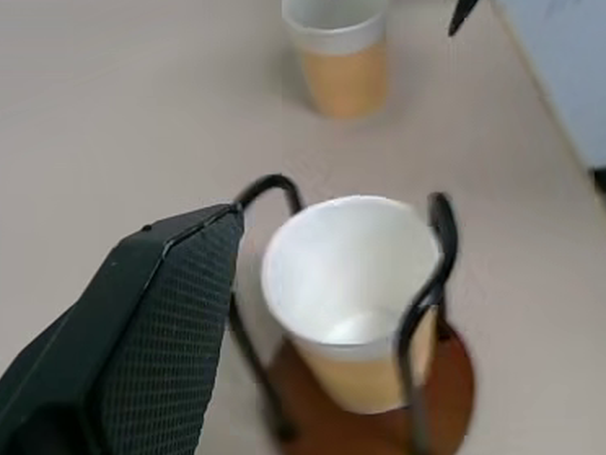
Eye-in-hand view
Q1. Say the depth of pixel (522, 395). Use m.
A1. 0.317 meters

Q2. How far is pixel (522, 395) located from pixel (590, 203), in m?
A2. 0.134 meters

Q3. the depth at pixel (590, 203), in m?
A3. 0.378 meters

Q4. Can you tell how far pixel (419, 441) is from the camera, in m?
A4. 0.284 meters

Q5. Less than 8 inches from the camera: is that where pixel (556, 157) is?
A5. no

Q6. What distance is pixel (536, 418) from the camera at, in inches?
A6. 12.2 inches

